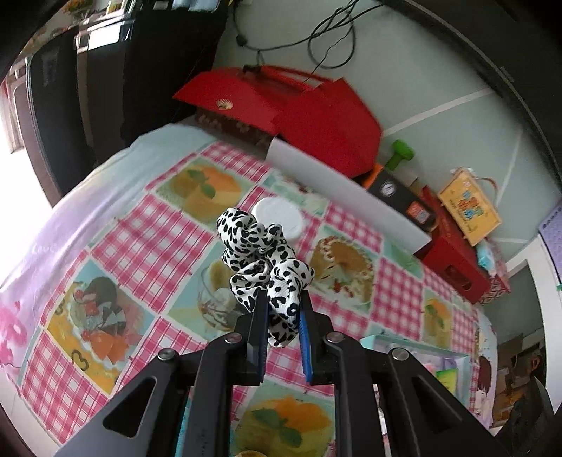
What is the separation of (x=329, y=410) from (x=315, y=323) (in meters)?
0.196

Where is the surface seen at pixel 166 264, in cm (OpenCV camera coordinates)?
(-13.4, 2.7, 22.8)

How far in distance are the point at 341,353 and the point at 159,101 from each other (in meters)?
0.649

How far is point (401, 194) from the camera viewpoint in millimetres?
374

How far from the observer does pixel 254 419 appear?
0.167m

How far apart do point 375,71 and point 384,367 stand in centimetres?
67.6

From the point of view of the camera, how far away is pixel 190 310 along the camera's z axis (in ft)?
0.698

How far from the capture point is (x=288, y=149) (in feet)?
1.305

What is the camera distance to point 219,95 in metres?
0.412

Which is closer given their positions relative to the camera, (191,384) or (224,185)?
(191,384)

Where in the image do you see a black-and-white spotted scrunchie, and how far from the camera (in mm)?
(261,246), 127 mm

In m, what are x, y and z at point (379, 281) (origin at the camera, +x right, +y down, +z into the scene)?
(0.161, 0.064, 0.320)

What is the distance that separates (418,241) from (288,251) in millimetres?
410

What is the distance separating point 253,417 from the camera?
16.8 centimetres

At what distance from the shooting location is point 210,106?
0.404m

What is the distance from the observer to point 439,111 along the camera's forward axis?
1.350 ft

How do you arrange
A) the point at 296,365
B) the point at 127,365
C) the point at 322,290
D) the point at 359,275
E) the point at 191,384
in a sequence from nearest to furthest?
1. the point at 191,384
2. the point at 127,365
3. the point at 296,365
4. the point at 322,290
5. the point at 359,275

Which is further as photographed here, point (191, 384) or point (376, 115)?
point (376, 115)
